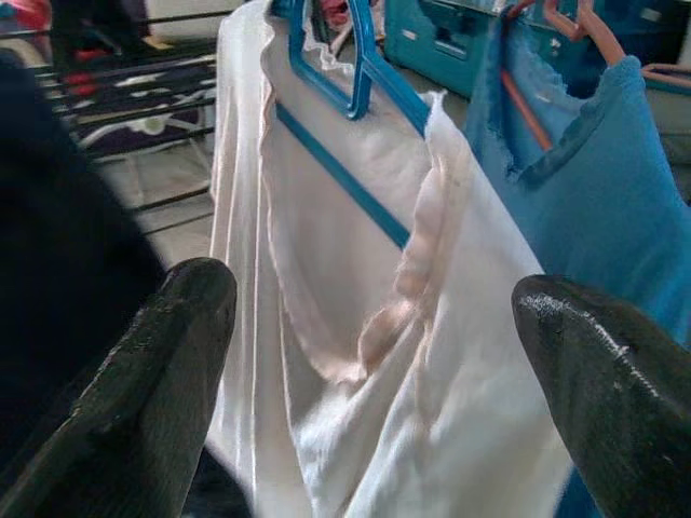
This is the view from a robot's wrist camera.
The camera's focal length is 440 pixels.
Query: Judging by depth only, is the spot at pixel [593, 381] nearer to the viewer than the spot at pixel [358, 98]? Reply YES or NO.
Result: YES
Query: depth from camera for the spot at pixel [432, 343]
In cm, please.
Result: 18.0 cm
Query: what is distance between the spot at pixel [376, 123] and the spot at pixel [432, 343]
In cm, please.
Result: 12.2 cm
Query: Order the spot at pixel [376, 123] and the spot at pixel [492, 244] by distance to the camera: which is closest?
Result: The spot at pixel [492, 244]
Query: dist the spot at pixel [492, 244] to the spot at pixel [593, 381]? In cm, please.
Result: 9.4 cm
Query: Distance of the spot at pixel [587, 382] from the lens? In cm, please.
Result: 7.2 cm
